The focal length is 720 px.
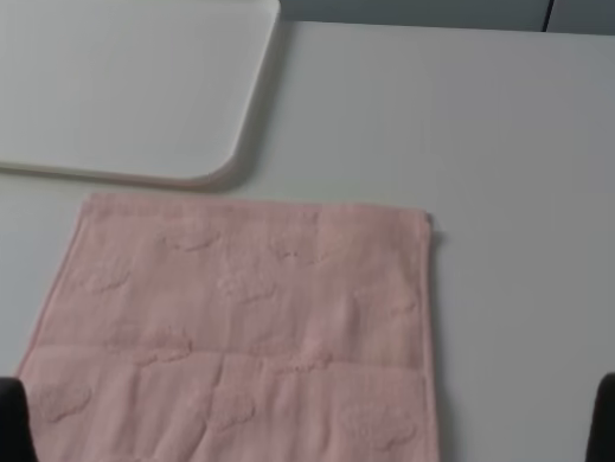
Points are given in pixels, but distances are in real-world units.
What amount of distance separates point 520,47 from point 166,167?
0.321 metres

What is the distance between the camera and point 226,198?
51.6 cm

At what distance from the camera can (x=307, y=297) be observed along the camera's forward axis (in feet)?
1.486

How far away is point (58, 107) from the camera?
23.05 inches

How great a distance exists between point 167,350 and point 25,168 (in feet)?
0.655

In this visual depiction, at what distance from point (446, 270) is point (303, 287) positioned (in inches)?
3.66

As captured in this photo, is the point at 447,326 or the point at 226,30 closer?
the point at 447,326

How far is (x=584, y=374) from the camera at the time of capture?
0.422 m

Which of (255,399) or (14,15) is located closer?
(255,399)

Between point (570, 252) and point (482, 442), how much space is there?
5.99 inches

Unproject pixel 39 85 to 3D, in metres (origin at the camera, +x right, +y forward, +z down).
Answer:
(-0.225, 0.603, -0.122)

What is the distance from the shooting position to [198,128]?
569 mm

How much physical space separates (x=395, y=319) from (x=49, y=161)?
0.287m

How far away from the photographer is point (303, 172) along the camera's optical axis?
20.91 inches

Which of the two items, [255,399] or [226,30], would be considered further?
[226,30]

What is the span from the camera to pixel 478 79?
0.600m

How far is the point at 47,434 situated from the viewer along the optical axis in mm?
393

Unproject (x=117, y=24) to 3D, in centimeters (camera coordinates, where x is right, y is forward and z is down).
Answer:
(-17.5, 66.3, -19.2)

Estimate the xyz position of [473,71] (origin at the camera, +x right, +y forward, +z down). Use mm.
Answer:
(138, 607, -133)

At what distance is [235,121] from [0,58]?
0.741 ft

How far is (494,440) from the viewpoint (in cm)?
39.6
